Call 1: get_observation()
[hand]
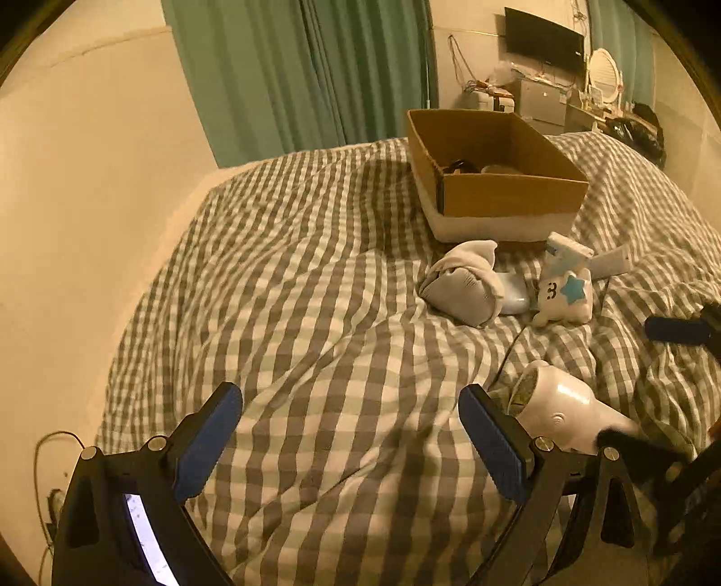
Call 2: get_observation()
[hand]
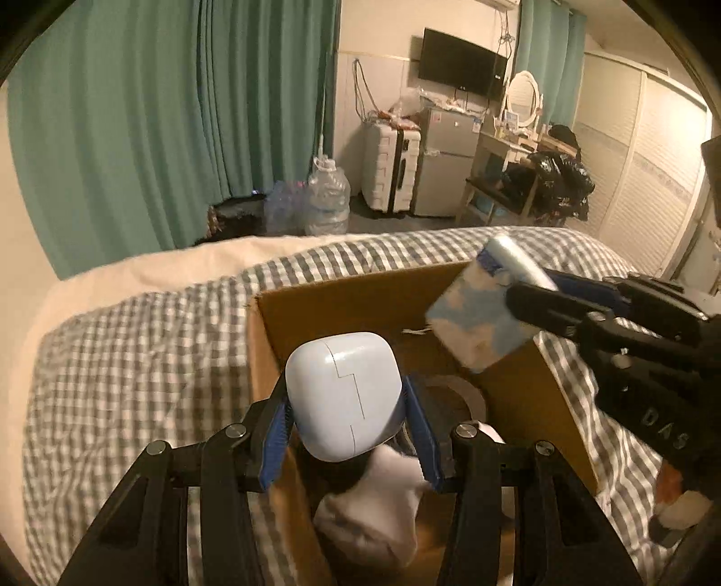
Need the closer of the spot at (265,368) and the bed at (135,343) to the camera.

spot at (265,368)

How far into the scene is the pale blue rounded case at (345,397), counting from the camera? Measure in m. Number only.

0.092

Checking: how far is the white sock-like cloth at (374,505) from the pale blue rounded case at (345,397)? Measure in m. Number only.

0.107

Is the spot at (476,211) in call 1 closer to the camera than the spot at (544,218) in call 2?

yes

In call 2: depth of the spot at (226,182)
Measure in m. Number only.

1.758

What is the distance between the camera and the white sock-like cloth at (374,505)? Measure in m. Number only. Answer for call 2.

0.143

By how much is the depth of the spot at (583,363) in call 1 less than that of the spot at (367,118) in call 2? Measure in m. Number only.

1.444

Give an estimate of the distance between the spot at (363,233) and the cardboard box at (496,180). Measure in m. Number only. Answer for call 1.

0.164

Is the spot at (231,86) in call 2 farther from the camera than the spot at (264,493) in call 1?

yes

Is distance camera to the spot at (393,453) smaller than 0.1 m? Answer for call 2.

no

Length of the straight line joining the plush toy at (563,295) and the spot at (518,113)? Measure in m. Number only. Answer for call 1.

1.909

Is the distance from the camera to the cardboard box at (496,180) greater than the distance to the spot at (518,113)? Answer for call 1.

no

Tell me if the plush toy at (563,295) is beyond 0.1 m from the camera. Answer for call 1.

yes

